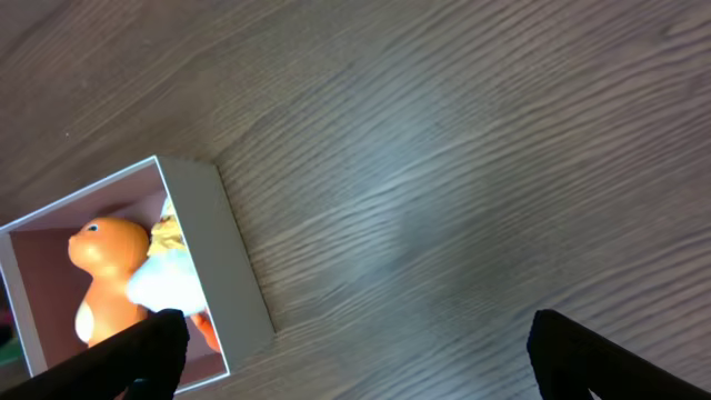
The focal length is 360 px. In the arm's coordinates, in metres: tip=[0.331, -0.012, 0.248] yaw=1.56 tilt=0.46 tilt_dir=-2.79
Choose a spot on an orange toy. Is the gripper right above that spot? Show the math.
Orange toy: at (109, 243)
Where the gripper would land: (400, 236)
Offset right in the image ≈ -0.279 m
Offset up in the image ≈ -0.011 m
Image right, in the arm's axes = (cos(yaw), sin(yaw)) = (cos(1.56), sin(1.56)) = (0.011, 1.000)
Image up, in the arm's axes = (-sin(yaw), cos(yaw)) = (-1.000, 0.011)
Move = offset right · image right + offset up · image up = -0.279 · (0.011, 1.000) + (-0.011) · (-1.000, 0.011) = (0.008, -0.279) m
Target = tip + move = (0.331, -0.012) + (0.008, -0.279) = (0.339, -0.291) m
Length of the move = √(0.008² + (-0.279)²) = 0.279 m
Lined up (within 0.02 m)? 0.279 ≥ 0.02, so no
